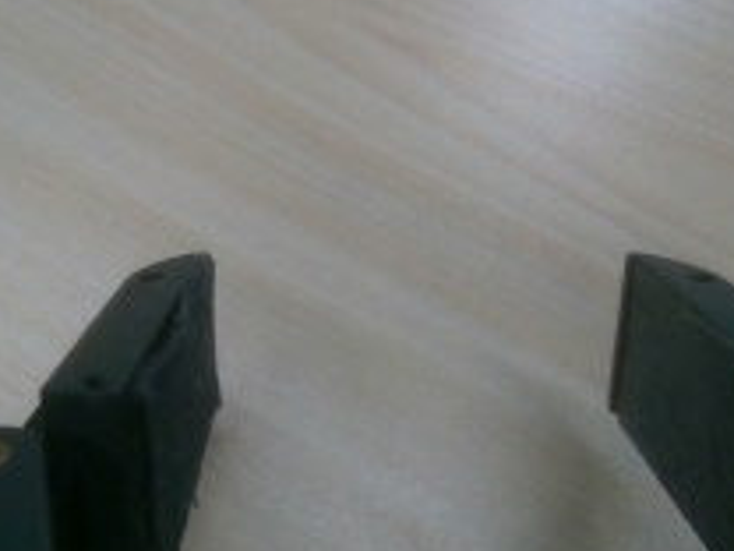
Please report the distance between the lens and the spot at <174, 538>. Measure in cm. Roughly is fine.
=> 8 centimetres.
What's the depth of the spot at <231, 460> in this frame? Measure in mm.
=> 117 millimetres.
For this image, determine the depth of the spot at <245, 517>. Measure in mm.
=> 113 millimetres.
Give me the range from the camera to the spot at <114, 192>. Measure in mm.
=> 140 millimetres.
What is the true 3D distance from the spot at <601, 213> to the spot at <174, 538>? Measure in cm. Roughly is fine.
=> 10 centimetres.
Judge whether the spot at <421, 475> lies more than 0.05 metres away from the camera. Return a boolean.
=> True
